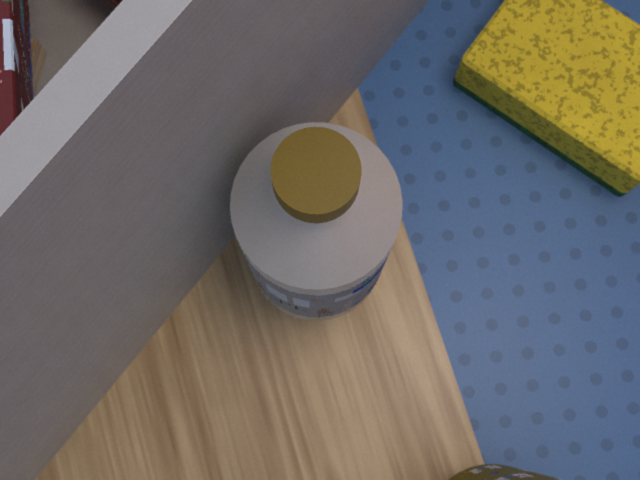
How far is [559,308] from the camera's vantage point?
41.6 centimetres

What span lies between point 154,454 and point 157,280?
0.10 meters

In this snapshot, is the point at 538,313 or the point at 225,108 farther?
the point at 538,313

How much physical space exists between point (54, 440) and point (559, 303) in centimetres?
24.9

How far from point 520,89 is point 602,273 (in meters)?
0.10

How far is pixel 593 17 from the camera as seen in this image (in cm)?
41.3

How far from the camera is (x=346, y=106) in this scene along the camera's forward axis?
1.434 feet

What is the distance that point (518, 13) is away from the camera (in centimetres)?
41.3

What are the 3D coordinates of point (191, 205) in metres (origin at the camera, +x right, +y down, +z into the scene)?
(-0.050, -0.013, 0.324)

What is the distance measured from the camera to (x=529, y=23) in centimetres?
41.2

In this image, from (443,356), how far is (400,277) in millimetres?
44

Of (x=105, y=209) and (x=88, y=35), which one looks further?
(x=88, y=35)

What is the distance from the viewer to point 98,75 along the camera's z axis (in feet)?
0.68

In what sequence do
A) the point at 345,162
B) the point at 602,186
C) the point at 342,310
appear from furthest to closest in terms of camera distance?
the point at 602,186, the point at 342,310, the point at 345,162

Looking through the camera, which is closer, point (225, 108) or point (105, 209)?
point (105, 209)

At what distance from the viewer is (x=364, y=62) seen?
1.363 ft

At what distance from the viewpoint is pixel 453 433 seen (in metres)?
0.40

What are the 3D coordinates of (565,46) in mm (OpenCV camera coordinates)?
(120, -94, 410)

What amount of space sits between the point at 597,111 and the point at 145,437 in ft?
0.88

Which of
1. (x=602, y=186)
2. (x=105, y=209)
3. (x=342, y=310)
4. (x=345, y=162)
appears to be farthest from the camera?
(x=602, y=186)

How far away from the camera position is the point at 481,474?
1.171 ft

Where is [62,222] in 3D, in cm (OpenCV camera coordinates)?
(-7.1, -0.5, 23.1)

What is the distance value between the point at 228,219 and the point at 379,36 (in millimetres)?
115
